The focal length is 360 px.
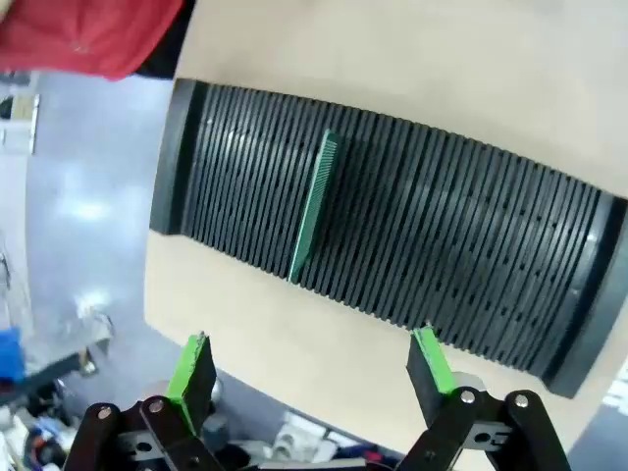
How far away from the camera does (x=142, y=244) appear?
5.944 ft

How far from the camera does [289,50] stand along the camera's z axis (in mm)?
342

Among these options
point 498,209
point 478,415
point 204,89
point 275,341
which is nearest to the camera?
point 478,415

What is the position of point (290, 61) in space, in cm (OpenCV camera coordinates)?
(-2.4, -19.0, 34.3)

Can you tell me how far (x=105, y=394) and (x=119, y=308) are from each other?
95.7 centimetres

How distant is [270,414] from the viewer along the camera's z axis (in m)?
1.615

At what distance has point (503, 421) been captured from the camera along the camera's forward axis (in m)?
0.085

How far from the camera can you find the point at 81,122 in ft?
6.323

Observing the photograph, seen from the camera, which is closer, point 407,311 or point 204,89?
point 407,311

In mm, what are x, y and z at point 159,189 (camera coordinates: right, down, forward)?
(-175, -58, 377)

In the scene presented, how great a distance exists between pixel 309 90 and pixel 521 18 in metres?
0.227

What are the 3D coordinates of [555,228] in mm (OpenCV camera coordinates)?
(200, -10, 246)

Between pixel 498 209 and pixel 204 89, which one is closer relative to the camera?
pixel 498 209

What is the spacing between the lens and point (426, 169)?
0.940 ft

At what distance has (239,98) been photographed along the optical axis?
348mm

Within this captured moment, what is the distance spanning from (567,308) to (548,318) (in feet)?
0.066

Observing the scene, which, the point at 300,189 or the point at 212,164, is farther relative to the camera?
the point at 212,164

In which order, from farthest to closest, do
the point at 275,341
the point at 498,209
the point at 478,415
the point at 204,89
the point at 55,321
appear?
the point at 55,321
the point at 275,341
the point at 204,89
the point at 498,209
the point at 478,415

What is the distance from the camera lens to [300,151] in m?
0.333

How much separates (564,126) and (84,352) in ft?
9.618

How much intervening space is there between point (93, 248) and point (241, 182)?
2.173m

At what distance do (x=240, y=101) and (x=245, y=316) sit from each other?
0.242 meters

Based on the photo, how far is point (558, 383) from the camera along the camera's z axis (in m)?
0.240
